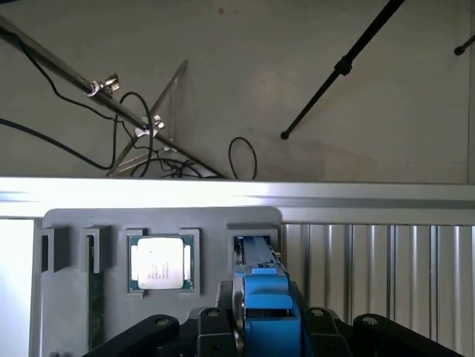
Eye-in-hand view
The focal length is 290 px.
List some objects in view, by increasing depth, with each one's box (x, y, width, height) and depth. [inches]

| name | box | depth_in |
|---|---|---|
| gray plastic tray | [33, 207, 248, 150] | 9.6 |
| metal light stand | [0, 16, 224, 161] | 17.7 |
| black tripod leg | [346, 0, 59, 62] | 22.3 |
| metal light stand | [281, 0, 124, 140] | 26.3 |
| black tripod leg | [281, 70, 59, 70] | 28.3 |
| black cable | [172, 160, 30, 18] | 41.6 |
| black tripod leg | [454, 35, 21, 21] | 45.1 |

